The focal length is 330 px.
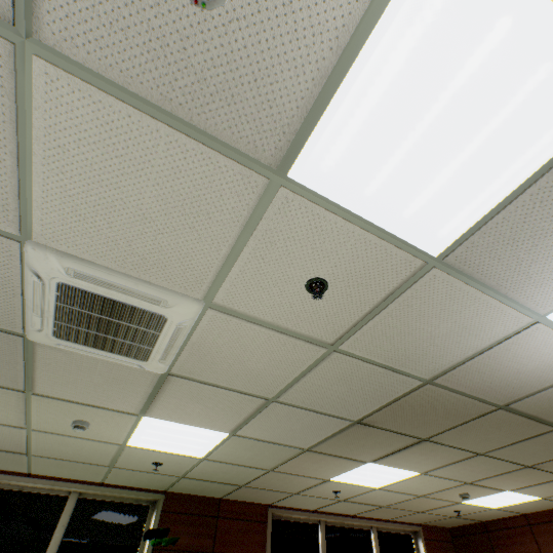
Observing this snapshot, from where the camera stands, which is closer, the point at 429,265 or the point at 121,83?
the point at 121,83

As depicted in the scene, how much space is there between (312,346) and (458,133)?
64.0 inches

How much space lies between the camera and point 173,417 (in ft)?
11.1

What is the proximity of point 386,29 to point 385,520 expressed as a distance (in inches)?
350

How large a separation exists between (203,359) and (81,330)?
2.82 feet

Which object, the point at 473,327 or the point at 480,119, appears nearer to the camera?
the point at 480,119

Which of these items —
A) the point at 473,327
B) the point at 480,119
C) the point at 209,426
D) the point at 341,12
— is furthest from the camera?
the point at 209,426

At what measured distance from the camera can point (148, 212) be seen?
5.54ft

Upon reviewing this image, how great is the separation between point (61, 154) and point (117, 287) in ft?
2.54

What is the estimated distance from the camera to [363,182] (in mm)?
1512

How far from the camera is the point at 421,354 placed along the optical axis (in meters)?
2.45

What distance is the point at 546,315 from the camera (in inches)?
82.8

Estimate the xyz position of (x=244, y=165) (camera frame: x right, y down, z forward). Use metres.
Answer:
(-0.14, -0.49, 1.50)

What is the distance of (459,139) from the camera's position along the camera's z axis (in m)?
1.36

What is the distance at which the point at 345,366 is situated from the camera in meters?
2.61

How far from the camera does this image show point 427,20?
1109 mm

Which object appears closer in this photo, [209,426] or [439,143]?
[439,143]

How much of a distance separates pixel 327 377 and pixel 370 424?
114 centimetres

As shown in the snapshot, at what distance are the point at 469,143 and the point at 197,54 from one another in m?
1.12

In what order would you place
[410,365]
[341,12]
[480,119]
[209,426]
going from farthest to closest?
[209,426]
[410,365]
[480,119]
[341,12]

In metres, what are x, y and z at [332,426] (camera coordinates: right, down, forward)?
(0.62, 1.63, 3.45)

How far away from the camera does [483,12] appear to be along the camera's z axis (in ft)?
3.56

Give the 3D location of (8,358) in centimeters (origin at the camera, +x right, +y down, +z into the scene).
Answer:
(-211, 66, 270)
